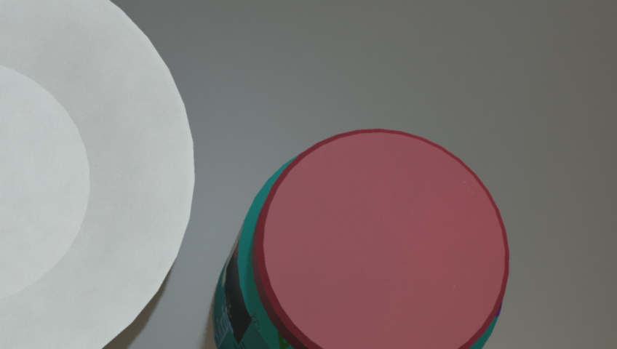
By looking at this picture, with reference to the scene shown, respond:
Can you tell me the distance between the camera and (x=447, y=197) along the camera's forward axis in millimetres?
592

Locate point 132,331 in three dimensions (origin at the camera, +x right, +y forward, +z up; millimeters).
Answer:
(-63, 661, -57)

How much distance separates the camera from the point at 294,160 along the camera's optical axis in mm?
589

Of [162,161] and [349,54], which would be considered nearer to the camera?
[162,161]

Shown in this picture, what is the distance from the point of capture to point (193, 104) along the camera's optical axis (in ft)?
2.274

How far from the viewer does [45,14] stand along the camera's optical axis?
0.679 meters

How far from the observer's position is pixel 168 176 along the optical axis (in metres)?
0.662

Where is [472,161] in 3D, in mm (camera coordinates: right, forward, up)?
(63, 704, 5)

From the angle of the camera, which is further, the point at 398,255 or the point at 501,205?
the point at 501,205

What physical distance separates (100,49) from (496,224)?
0.173 meters

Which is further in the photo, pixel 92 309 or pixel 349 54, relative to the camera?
pixel 349 54

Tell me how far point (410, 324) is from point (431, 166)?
0.053 metres

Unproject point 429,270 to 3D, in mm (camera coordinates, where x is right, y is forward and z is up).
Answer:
(38, 583, -30)

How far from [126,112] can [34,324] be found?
0.282ft

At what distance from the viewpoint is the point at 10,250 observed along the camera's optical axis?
0.659m

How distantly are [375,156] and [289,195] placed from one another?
0.031m

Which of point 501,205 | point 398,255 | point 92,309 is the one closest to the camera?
point 398,255

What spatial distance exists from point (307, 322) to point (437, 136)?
15.6 cm

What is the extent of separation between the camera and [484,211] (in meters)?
0.592

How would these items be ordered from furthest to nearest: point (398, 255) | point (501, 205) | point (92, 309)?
point (501, 205), point (92, 309), point (398, 255)

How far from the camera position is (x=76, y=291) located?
0.652m

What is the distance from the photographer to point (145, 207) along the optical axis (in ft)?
2.170

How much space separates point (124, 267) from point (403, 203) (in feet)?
0.385
